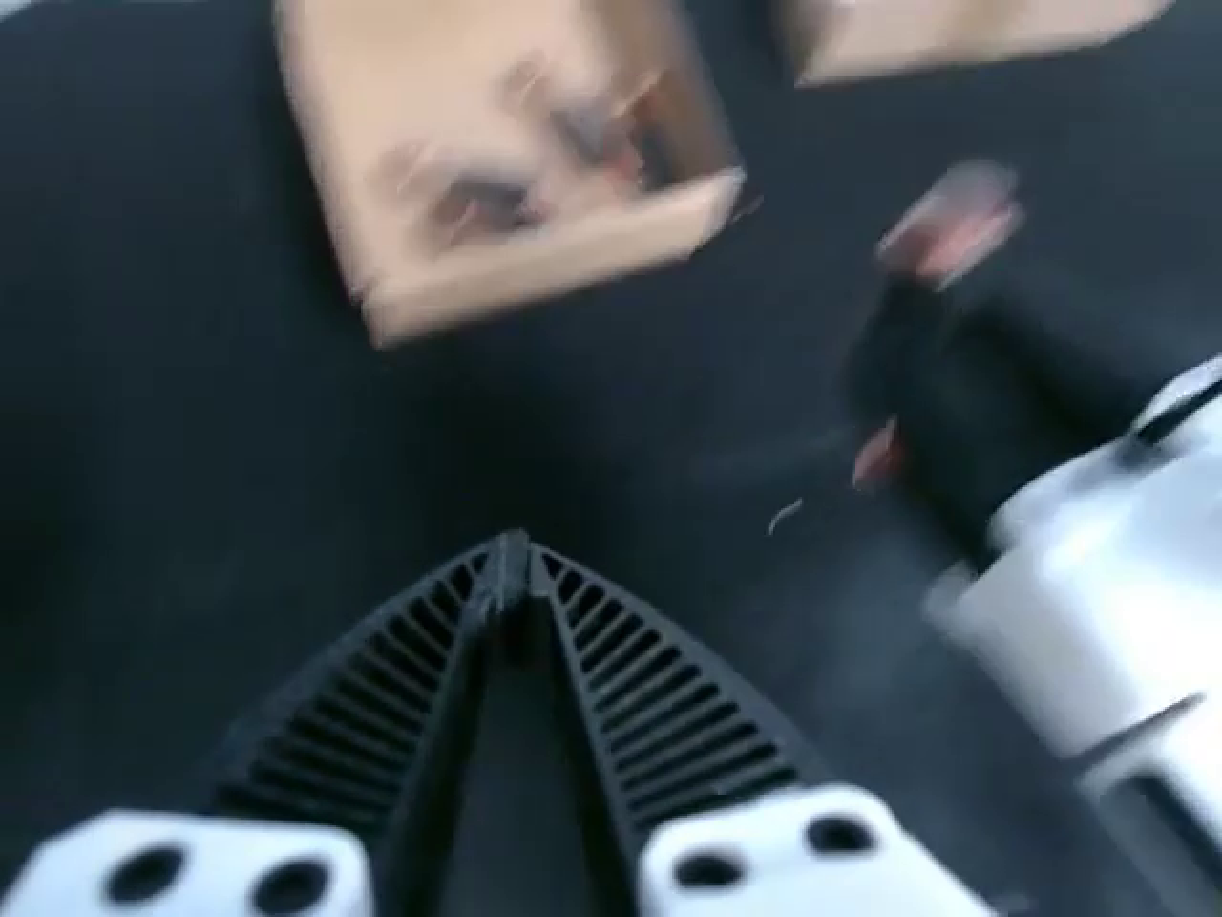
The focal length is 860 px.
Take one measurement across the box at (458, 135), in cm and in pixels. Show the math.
Real size ≈ 20.5 cm
Opposite edges: (314, 178), (702, 64)
Size in the image = √((702 − 314)² + (178 − 64)²) = 404 px
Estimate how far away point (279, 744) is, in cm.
8.7
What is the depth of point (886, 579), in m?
0.353
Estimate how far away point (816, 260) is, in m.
0.407
